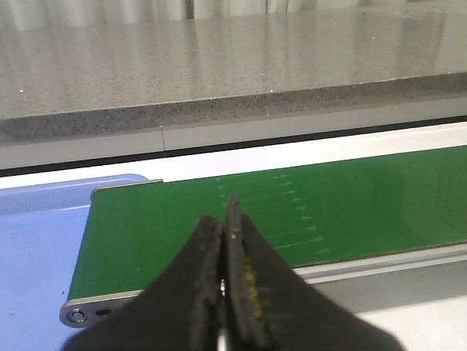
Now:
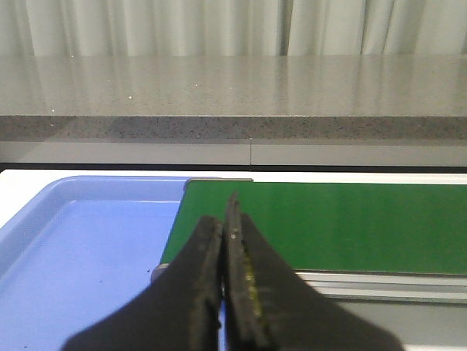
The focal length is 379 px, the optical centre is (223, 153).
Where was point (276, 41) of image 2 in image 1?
[181, 4]
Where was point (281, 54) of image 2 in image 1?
[187, 17]
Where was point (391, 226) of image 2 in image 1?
[293, 214]
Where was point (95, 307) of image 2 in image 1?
[8, 344]
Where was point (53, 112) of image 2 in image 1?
out of view
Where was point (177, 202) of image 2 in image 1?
[89, 206]
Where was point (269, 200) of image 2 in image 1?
[179, 202]
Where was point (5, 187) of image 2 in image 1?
out of view
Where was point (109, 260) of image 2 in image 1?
[19, 287]
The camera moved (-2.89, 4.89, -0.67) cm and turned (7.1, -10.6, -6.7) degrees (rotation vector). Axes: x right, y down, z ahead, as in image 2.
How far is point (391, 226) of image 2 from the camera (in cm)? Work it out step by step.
In image 1: (293, 214)
Lens distortion: small
With the camera's turn undone = (293, 214) rotated by (-7.1, 10.6, 6.7) degrees = (361, 281)
Shift in y = 281 − 226 = 55 px
Pixels from centre = 281 − 153 = 128 px
Depth = (focal length × move down − pixels from centre × move ahead) ÷ shift = (379 × 4.89 − 128 × (-0.67)) ÷ 55 = (1853.31 − (-85.76)) ÷ 55 = 1939.07 ÷ 55 = 35.3 cm
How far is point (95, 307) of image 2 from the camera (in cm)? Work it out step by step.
In image 1: (8, 344)
Lens distortion: small
With the camera's turn undone = (8, 344) rotated by (-7.1, 10.6, 6.7) degrees = (60, 364)
Shift in y = 364 − 307 = 57 px
Pixels from centre = 364 − 153 = 211 px
Depth = (focal length × move down − pixels from centre × move ahead) ÷ shift = (379 × 4.89 − 211 × (-0.67)) ÷ 57 = (1853.31 − (-141.37)) ÷ 57 = 1994.68 ÷ 57 = 35.0 cm
